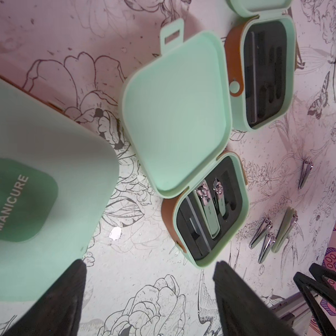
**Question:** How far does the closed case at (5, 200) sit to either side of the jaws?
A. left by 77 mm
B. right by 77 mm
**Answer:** A.

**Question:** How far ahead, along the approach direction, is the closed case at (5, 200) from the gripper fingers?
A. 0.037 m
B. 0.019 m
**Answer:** B.

